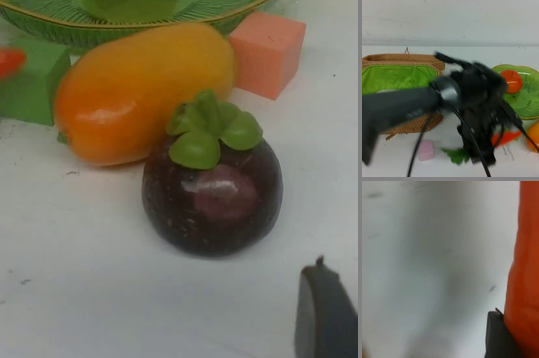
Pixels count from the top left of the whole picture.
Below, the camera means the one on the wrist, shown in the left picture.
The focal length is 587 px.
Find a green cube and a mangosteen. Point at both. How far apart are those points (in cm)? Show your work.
Green cube: pixel (27, 91), depth ≈ 32.9 cm
Mangosteen: pixel (211, 201), depth ≈ 23.9 cm
Gap in the image plane ≈ 10.9 cm
Depth gap = 32.9 - 23.9 = 9.0 cm
Total distance = sqrt(gap in the image plane^2 + depth gap^2) = sqrt(10.9^2 + 9.0^2) = 14.1 cm
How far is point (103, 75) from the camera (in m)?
0.28
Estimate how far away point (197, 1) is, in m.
0.45
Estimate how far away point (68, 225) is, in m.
0.29
